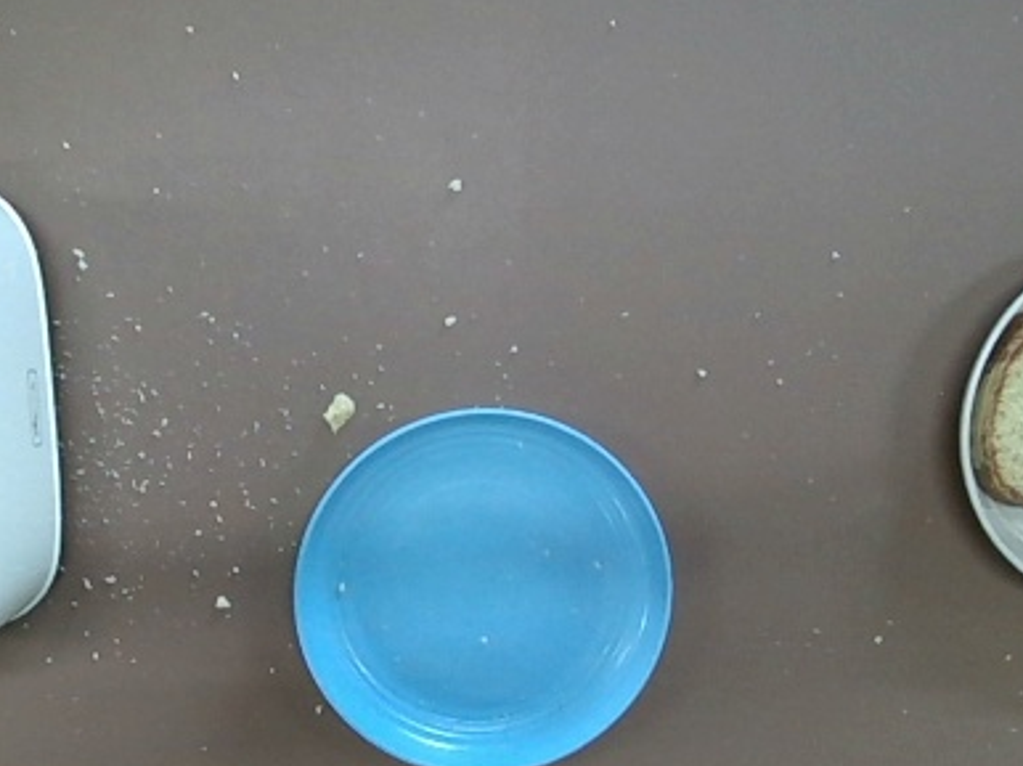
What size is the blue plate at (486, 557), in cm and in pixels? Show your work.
Physical size: about 19.6 cm
Edge pixels: (317, 675), (651, 508)
Apparent size = sqrt((651 - 317)^2 + (675 - 508)^2) = 373 px
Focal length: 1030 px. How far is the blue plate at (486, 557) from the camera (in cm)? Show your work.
Distance from the camera = focal length * physical size / apparent size = 1030 * 19.6 / 373 = 54.1 cm
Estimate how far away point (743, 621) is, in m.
0.566
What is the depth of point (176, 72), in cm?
51.8
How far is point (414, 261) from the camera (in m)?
0.534
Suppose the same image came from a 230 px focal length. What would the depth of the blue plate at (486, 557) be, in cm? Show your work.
Distance from the camera = focal length * physical size / apparent size = 230 * 19.6 / 373 = 12.1 cm
